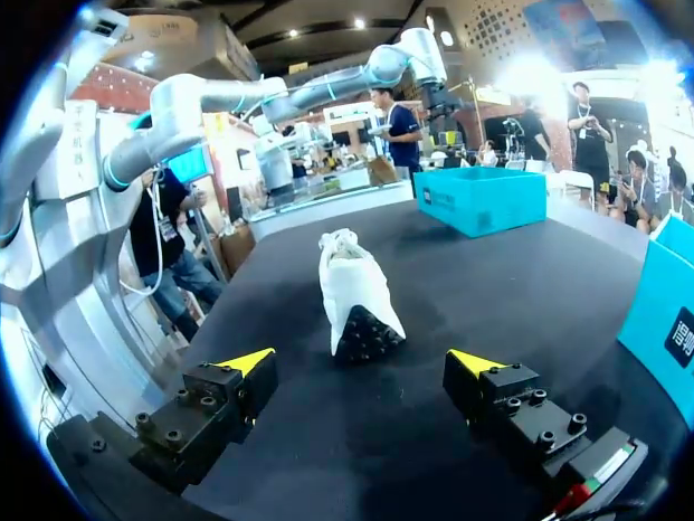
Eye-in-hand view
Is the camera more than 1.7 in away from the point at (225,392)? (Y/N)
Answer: Y
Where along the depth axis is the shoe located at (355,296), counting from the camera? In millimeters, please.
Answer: 233
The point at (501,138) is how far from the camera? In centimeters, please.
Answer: 461
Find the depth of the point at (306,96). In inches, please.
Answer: 25
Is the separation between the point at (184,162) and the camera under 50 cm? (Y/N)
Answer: N
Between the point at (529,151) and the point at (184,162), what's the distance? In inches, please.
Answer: 249
